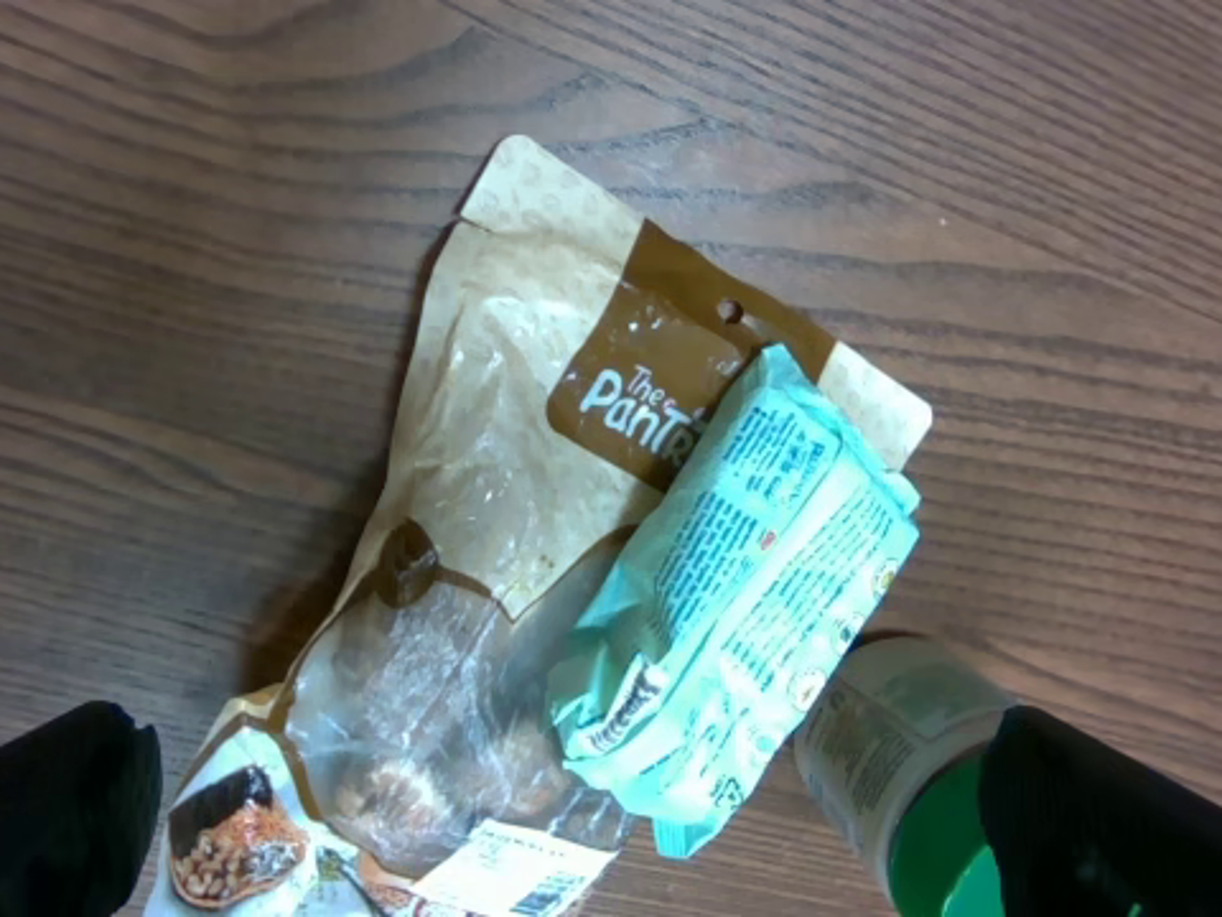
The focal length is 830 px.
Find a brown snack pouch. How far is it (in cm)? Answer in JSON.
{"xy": [591, 332], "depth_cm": 21.3}
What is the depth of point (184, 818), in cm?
21.2
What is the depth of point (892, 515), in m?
0.23
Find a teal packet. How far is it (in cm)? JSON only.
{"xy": [731, 607], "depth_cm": 21.4}
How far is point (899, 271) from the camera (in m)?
0.24
